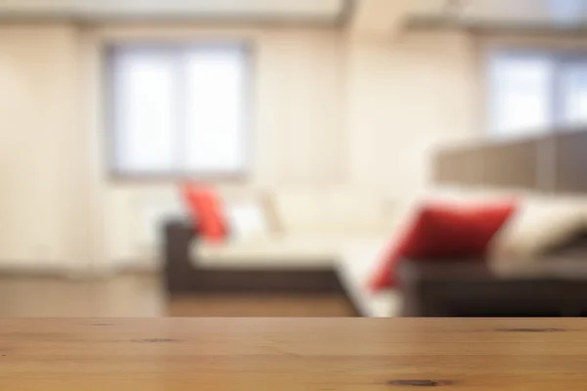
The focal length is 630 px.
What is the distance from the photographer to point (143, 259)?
6039 mm

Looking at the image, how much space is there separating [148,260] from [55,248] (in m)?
0.87

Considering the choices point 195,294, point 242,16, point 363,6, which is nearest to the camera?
point 195,294

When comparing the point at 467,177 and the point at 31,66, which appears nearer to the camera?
the point at 467,177

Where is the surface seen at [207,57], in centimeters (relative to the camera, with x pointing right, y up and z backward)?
(-84, 136, -617)

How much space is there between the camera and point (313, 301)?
12.7ft

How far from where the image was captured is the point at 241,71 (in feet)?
20.2

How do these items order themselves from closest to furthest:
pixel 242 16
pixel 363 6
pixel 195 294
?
pixel 195 294 < pixel 363 6 < pixel 242 16

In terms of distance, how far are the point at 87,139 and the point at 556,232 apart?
4778 millimetres

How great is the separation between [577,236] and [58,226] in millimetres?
4850

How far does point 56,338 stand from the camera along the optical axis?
53 cm

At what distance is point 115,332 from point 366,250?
3053 millimetres

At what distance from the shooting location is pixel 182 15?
5.85m

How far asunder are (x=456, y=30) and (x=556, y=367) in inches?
234

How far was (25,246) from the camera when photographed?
5988 millimetres

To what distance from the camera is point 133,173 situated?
6172 mm

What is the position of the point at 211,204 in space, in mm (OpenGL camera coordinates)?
(-549, -63, -4215)

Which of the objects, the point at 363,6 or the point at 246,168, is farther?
the point at 246,168

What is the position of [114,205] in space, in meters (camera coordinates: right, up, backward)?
(-1.72, -0.10, -6.04)

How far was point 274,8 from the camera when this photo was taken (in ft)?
18.3

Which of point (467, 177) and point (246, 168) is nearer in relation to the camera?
point (467, 177)

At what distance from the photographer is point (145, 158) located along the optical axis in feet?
20.3

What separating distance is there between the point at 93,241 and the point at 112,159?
2.70 feet
